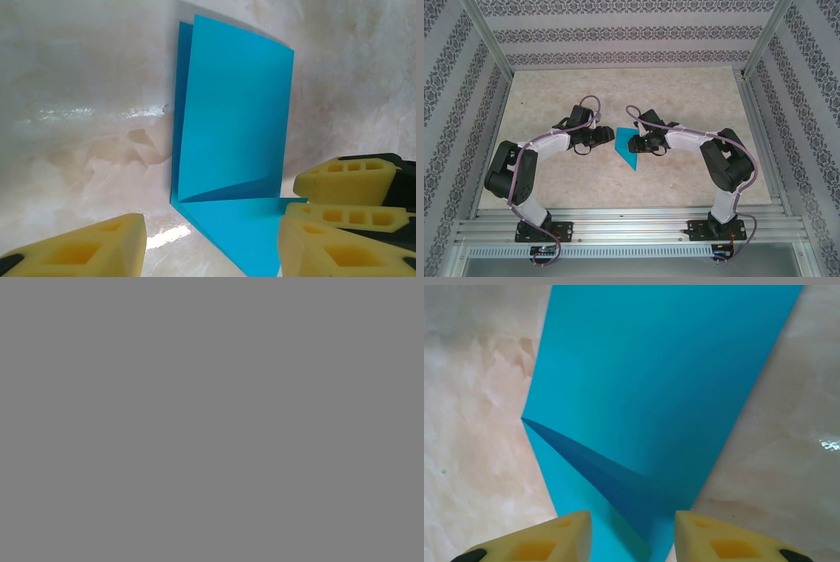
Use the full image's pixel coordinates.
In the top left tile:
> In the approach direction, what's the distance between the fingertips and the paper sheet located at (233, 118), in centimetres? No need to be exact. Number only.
9
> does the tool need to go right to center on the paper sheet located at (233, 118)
yes
